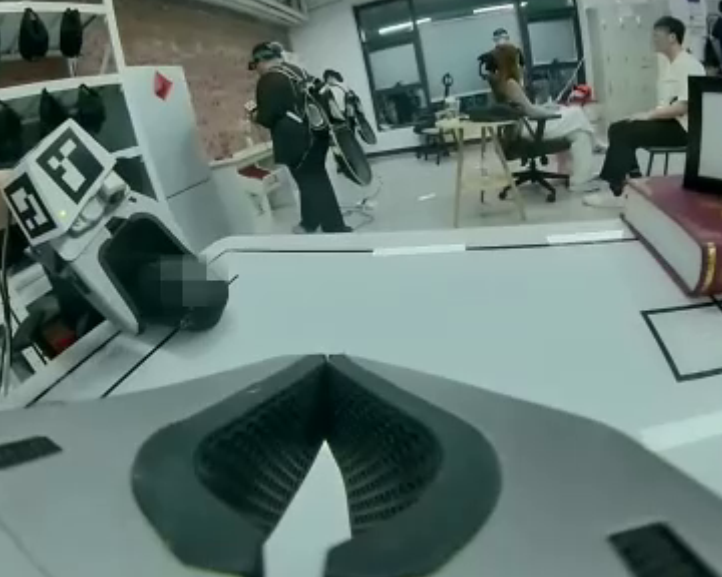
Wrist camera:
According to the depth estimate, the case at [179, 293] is 24 cm from the camera.
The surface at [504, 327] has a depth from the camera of 22 cm.
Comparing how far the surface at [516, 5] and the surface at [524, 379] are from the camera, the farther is the surface at [516, 5].
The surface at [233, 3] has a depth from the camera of 229 cm.
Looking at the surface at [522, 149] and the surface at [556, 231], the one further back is the surface at [522, 149].
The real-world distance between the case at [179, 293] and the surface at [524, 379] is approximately 27 cm.
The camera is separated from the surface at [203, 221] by 191 cm.
